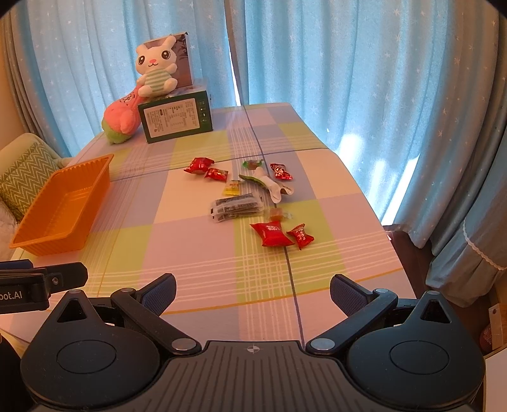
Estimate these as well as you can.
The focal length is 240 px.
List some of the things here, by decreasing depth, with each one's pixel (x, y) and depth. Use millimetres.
- blue star curtain: [400, 90], 695 mm
- pink green plush toy: [121, 119], 619 mm
- dark green box: [185, 111], 605 mm
- white plush toy: [156, 65], 524 mm
- green candy wrapper: [250, 164], 496 mm
- red candy packet: [200, 165], 479 mm
- red candy packet: [216, 174], 473 mm
- red candy packet: [280, 173], 460 mm
- yellow candy packet: [232, 188], 444 mm
- orange plastic basket: [60, 219], 434 mm
- clear plastic snack packet: [219, 218], 397 mm
- orange candy wrapper: [276, 214], 385 mm
- red candy packet: [303, 239], 340 mm
- red candy packet: [271, 233], 334 mm

